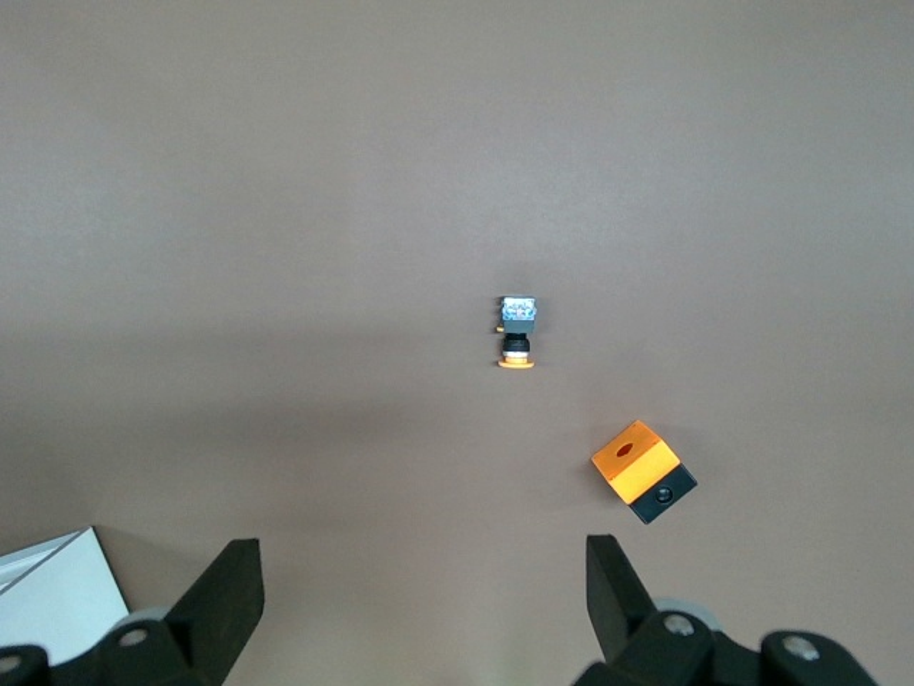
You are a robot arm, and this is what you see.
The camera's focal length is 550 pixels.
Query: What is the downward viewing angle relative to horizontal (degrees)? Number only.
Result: 81
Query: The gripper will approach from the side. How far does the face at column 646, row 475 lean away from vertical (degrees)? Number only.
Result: 86
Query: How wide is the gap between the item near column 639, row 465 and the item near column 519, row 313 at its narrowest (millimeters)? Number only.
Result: 128
